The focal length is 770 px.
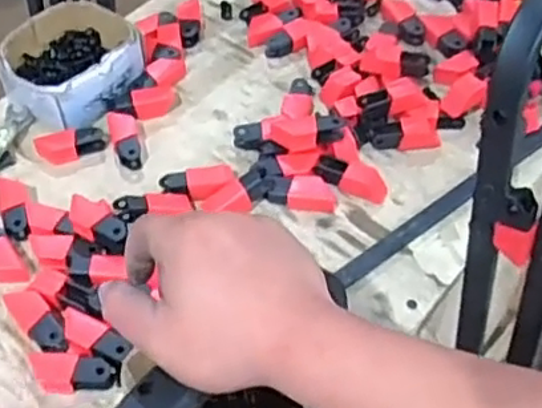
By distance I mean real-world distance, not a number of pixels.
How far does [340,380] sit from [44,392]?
1.608ft

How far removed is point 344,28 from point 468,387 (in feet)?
2.87

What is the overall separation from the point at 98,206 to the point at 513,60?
46.6 centimetres

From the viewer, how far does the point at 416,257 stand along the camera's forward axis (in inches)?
35.56

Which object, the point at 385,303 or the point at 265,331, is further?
the point at 385,303

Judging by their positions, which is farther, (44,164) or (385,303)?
(44,164)

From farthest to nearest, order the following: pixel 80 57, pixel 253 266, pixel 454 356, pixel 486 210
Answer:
pixel 80 57, pixel 486 210, pixel 253 266, pixel 454 356

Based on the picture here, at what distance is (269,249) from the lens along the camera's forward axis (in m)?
0.43

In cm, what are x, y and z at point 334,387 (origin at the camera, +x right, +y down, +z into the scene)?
(3.0, 8.7, 37.5)

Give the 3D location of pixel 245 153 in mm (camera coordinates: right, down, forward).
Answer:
(-34, -66, 1006)

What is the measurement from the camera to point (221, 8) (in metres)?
1.21

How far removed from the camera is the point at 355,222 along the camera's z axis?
0.93 metres

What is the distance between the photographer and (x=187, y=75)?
109.2 centimetres

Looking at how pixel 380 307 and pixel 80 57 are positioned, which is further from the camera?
pixel 80 57

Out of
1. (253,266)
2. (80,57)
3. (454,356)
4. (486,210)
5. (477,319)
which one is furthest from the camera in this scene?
(80,57)

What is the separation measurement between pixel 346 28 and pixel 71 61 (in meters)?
0.41

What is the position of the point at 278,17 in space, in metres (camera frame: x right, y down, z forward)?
(0.011, -0.282, 1.159)

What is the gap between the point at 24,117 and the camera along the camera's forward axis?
3.337ft

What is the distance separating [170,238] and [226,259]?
3.7cm

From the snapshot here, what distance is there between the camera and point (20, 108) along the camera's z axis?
101.9cm

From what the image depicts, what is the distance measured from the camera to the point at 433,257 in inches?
35.48

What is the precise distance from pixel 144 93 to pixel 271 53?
212 mm

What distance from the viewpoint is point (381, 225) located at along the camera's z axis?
0.95m
